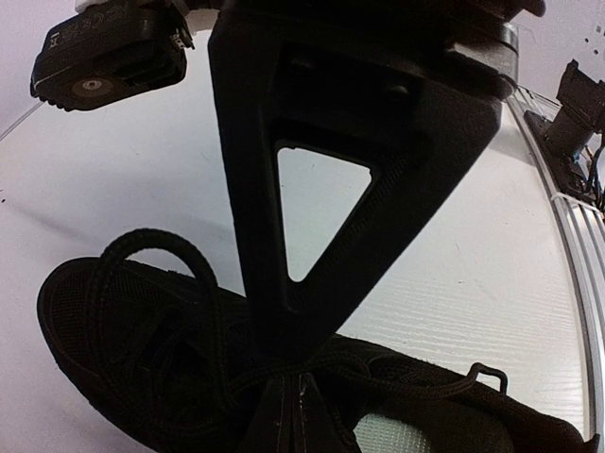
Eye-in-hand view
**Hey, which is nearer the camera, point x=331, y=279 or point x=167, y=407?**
point x=331, y=279

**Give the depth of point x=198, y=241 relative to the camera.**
0.236 m

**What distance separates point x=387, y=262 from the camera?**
0.072 m

